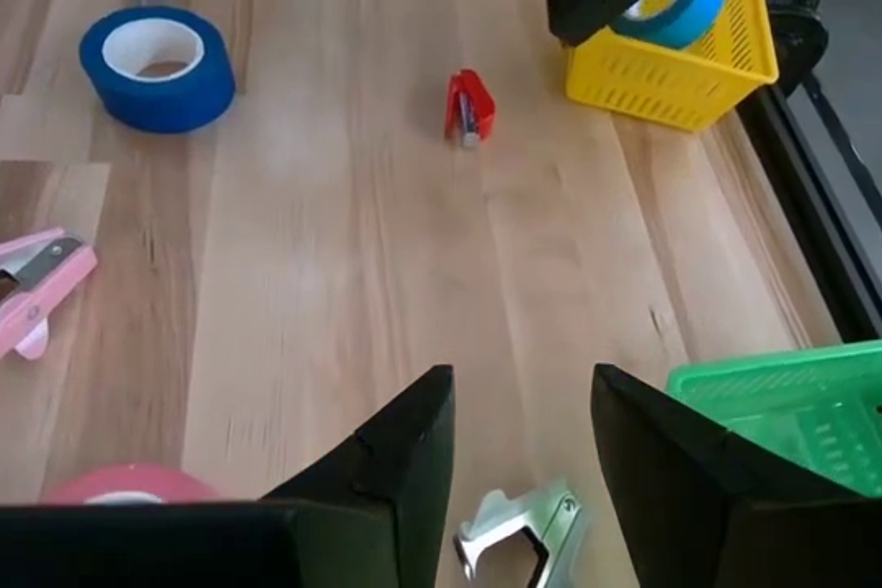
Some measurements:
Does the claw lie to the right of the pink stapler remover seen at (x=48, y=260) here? yes
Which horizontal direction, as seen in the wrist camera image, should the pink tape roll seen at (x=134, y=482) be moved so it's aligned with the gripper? right
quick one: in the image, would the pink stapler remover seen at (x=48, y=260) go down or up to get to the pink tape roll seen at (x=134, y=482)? down
